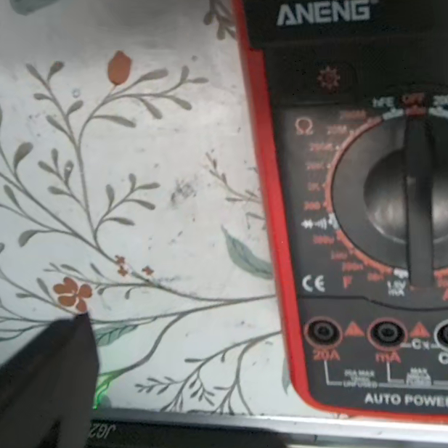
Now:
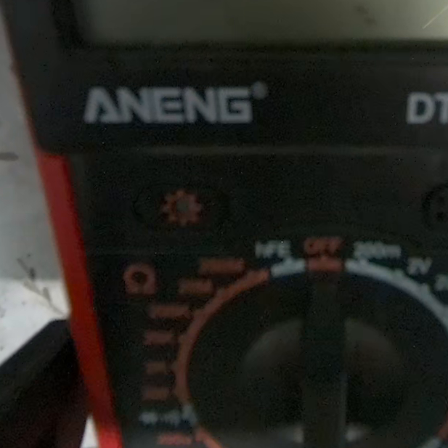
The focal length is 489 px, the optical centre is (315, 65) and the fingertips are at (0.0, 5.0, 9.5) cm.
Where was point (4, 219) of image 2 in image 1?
[197, 124]
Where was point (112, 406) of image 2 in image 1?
[284, 216]
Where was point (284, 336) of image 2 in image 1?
[394, 164]
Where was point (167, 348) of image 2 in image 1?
[319, 173]
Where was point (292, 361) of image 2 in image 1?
[399, 181]
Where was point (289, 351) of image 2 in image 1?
[397, 174]
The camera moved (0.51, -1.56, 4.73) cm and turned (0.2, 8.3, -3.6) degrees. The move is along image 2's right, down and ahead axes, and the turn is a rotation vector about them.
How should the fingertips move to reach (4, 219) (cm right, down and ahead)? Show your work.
In image 1: (197, 124)
Lens distortion: small
With the camera's turn undone = (197, 124) rotated by (-0.2, -8.3, 3.6) degrees = (115, 118)
Disparity in x = 115 − 4 = 111 px
Pixels from centre = 115 − 315 = -200 px
Depth = (focal length × move right − pixels from centre × move ahead) / disparity = (489 × 0.51 − (-200) × 4.73) / 111 = (249.39 − (-946)) / 111 = 1195.39 / 111 = 10.8 cm
Right of the camera ≈ -6.9 cm
Down from the camera ≈ 3.2 cm
Offset = (right, down, depth) − fingertips = (-6.9, 3.2, 10.8) − (0.0, 5.0, 9.5) = (-6.9, -1.8, 1.3) cm
If I closed now, would that point be between the fingertips? no
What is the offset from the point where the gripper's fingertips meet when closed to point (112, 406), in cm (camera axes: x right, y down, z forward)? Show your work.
In image 1: (284, 216)
Lens distortion: small
With the camera's turn undone = (284, 216) rotated by (-0.2, -8.3, 3.6) degrees = (202, 217)
Disparity in y = 217 − 406 = -189 px
Pixels from centre = 217 − 65 = 152 px
Depth = (focal length × move down − pixels from centre × move ahead) / disparity = (489 × (-1.56) − 152 × 4.73) / (-189) = (-762.84 − 718.96) / (-189) = -1481.8 / (-189) = 7.8 cm
Right of the camera ≈ -3.3 cm
Down from the camera ≈ 5.1 cm
Offset = (right, down, depth) − fingertips = (-3.3, 5.1, 7.8) − (0.0, 5.0, 9.5) = (-3.3, 0.1, -1.7) cm
If I closed now, would that point be between the fingertips? maybe
